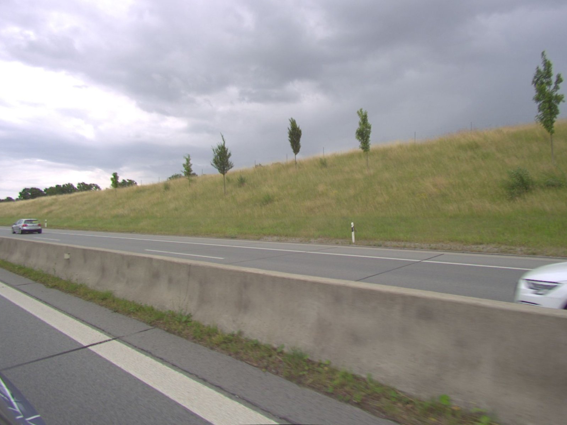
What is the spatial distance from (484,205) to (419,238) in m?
4.03

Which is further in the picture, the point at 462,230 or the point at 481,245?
the point at 462,230

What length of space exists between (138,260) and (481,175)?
21.3 meters

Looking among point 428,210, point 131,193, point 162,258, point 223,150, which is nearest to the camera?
point 162,258

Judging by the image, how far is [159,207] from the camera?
145 ft

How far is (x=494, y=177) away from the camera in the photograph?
22.3 m

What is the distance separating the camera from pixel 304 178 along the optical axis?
3632cm

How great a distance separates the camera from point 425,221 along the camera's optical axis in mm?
19561

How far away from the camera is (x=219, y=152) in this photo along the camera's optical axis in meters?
39.6

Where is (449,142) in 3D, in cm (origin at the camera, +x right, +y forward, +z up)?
(1537, 3272, 635)

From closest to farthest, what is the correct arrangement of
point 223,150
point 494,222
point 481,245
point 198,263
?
point 198,263, point 481,245, point 494,222, point 223,150

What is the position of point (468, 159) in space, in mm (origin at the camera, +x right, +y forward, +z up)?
(14121, 26927, 3941)

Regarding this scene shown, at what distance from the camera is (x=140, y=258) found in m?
14.4

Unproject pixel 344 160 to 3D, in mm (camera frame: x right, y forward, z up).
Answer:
(6596, 38108, 5479)

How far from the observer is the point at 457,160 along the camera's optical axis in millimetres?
27363

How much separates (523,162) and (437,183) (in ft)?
19.1

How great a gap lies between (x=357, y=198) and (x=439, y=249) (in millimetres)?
10821

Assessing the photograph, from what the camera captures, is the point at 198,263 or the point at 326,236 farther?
the point at 326,236

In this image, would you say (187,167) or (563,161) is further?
(187,167)

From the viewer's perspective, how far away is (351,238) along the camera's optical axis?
2024 centimetres

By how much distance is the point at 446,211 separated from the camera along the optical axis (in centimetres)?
1988

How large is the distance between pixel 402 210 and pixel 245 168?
28695mm

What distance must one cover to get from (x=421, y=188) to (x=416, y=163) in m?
7.36
